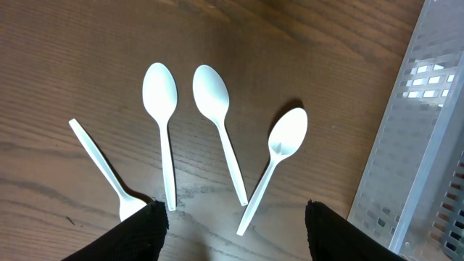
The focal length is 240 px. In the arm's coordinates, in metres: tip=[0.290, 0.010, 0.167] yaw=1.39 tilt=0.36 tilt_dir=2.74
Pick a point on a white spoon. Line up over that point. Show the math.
White spoon: pixel (160, 90)
Where the gripper would land: (219, 144)
Offset right in the image ≈ -0.066 m
Offset up in the image ≈ 0.059 m
Image right, in the arm's axes = (cos(yaw), sin(yaw)) = (cos(1.39), sin(1.39)) = (0.180, 0.984)
Image up, in the arm's axes = (-sin(yaw), cos(yaw)) = (-0.984, 0.180)
Move = offset right * image right + offset up * image up = -0.066 * (0.180, 0.984) + 0.059 * (-0.984, 0.180) = (-0.070, -0.054) m
Target = tip + move = (0.290, 0.010) + (-0.070, -0.054) = (0.220, -0.044) m
Length of the move = sqrt((-0.070)^2 + (-0.054)^2) = 0.088 m
Lined up already (within 0.02 m)? 0.088 >= 0.02, so no
